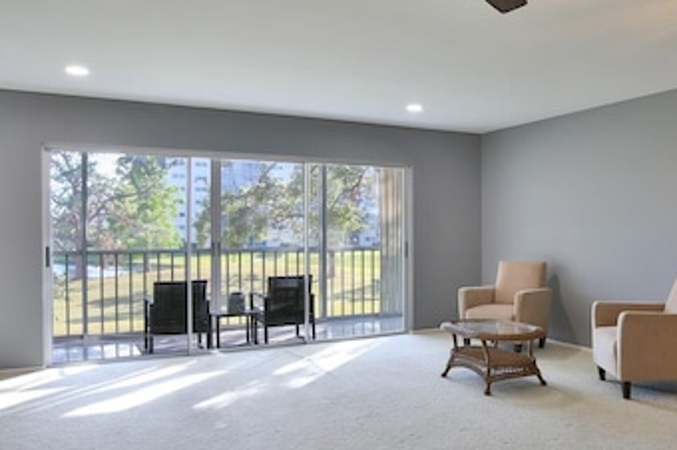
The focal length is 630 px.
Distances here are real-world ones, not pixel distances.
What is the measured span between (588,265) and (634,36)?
2846mm

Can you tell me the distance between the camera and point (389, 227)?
7.34 m

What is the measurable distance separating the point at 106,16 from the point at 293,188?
333 cm

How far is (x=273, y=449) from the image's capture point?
11.5 feet

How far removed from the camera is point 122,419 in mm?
4235

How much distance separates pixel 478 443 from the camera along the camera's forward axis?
3412 mm

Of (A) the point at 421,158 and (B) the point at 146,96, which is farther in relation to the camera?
(A) the point at 421,158

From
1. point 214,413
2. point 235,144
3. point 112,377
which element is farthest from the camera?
point 235,144

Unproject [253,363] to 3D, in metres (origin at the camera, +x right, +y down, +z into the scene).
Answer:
(-0.72, 1.23, 5.78)

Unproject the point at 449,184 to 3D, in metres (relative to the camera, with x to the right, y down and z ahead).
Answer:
(1.34, -0.49, 7.42)

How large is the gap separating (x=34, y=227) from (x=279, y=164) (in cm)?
226

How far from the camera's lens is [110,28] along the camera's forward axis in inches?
158

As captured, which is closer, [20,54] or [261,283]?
[20,54]

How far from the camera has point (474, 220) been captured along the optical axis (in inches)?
297

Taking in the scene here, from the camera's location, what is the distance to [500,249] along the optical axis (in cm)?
725

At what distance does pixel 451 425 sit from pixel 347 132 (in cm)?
394

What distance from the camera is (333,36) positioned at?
3.97 meters

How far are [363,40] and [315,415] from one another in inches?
94.8

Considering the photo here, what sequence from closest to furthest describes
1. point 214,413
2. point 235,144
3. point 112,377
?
point 214,413 → point 112,377 → point 235,144

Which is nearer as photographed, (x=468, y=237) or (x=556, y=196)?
(x=556, y=196)

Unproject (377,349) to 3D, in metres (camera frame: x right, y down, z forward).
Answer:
(0.41, 1.24, 6.24)

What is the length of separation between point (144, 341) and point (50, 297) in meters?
1.17

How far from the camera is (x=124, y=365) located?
19.3 feet
